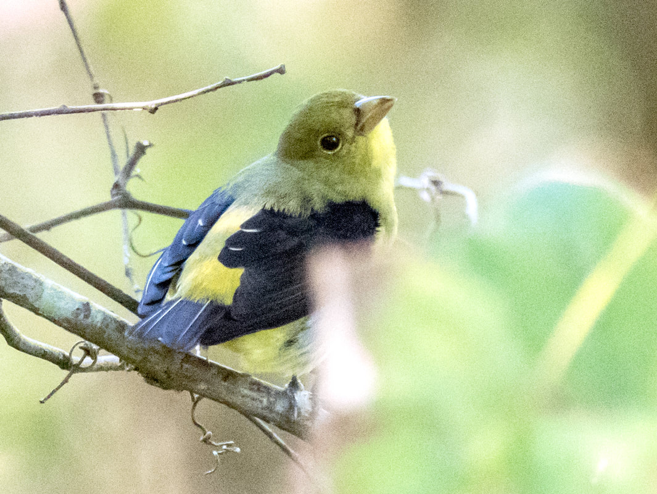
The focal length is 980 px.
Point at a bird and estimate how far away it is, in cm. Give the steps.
Position in the image: (275, 238)
Endpoints: (181, 350), (392, 97)
Apparent size = sqrt((392 - 181)^2 + (350 - 97)^2) = 329 px
Real size: about 12.5 cm
Depth = focal length * real size / apparent size = 980 * 12.5 / 329 = 37.2 cm
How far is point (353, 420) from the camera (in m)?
0.365
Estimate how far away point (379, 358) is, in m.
0.358
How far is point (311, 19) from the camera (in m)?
0.392
